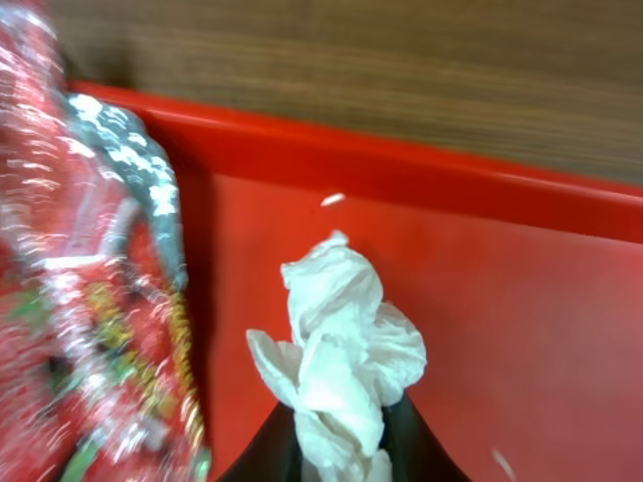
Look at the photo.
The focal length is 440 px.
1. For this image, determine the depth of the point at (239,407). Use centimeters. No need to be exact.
12 centimeters
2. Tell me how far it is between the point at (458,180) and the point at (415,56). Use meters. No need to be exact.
0.05 meters
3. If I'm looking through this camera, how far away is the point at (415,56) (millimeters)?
140 millimeters
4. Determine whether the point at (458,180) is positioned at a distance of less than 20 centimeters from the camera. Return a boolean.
True
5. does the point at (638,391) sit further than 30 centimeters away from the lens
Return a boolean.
False
